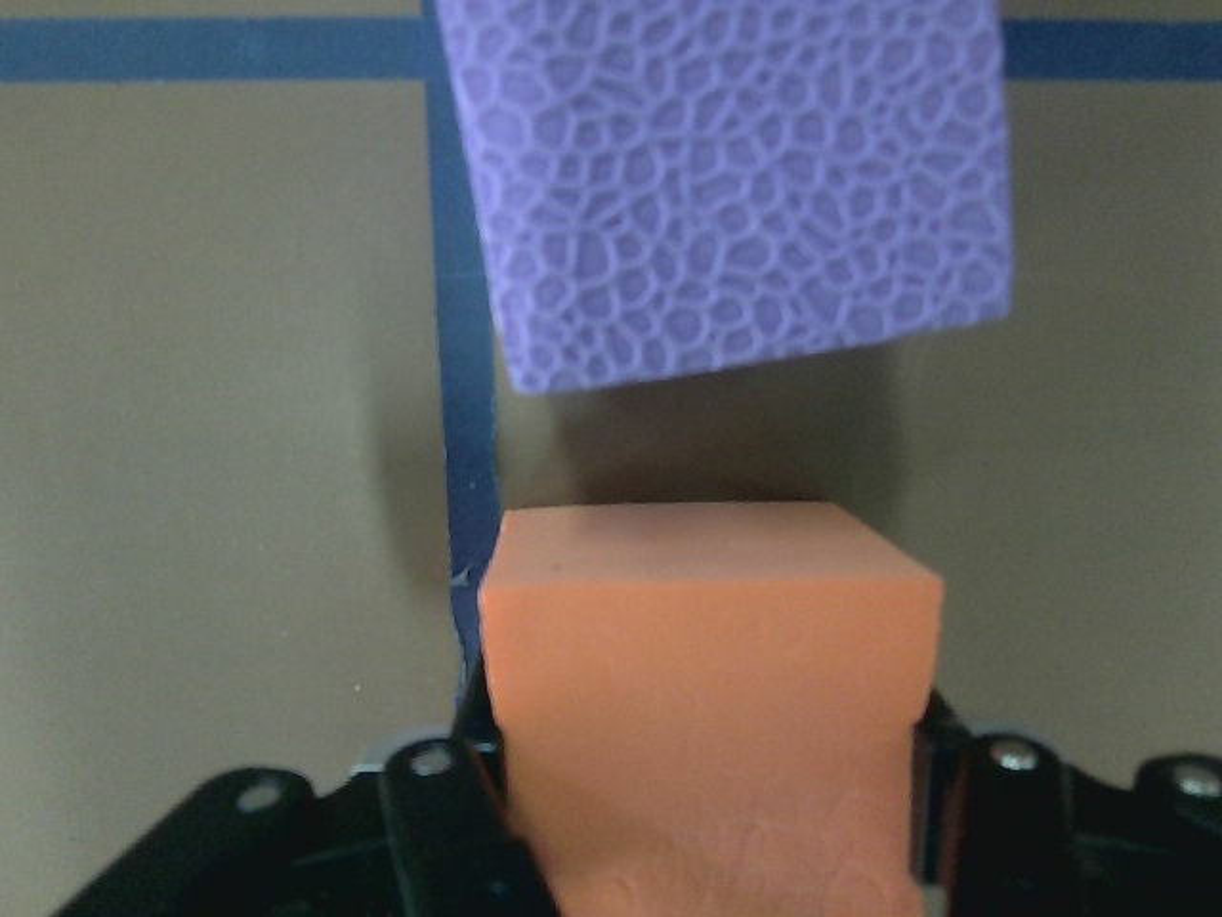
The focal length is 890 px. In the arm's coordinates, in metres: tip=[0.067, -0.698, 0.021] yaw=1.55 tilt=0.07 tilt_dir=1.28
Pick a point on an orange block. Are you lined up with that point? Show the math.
Orange block: pixel (711, 669)
Where the gripper would land: (691, 672)
Gap right in the image ≈ -0.001 m
Gap up in the image ≈ 0.019 m
Image right, in the arm's axes = (cos(yaw), sin(yaw)) = (cos(1.55), sin(1.55)) = (0.021, 1.000)
Image up, in the arm's axes = (-sin(yaw), cos(yaw)) = (-1.000, 0.021)
Move = gap right × image right + gap up × image up = -0.001 × (0.021, 1.000) + 0.019 × (-1.000, 0.021) = (-0.019, -0.001) m
Goal = tip + move = (0.067, -0.698) + (-0.019, -0.001) = (0.048, -0.699) m
Length of the move = √((-0.019)² + (-0.001)²) = 0.019 m
Lined up (within 0.02 m)? 0.019 < 0.02, so yes
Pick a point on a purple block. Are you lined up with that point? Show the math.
Purple block: pixel (718, 186)
Where the gripper would land: (691, 672)
Gap right in the image ≈ -0.003 m
Gap up in the image ≈ 0.080 m
Image right, in the arm's axes = (cos(yaw), sin(yaw)) = (cos(1.55), sin(1.55)) = (0.021, 1.000)
Image up, in the arm's axes = (-sin(yaw), cos(yaw)) = (-1.000, 0.021)
Move = gap right × image right + gap up × image up = -0.003 × (0.021, 1.000) + 0.080 × (-1.000, 0.021) = (-0.080, -0.001) m
Goal = tip + move = (0.067, -0.698) + (-0.080, -0.001) = (-0.013, -0.699) m
Length of the move = √((-0.080)² + (-0.001)²) = 0.080 m
Lined up (within 0.02 m)? 0.080 ≥ 0.02, so no
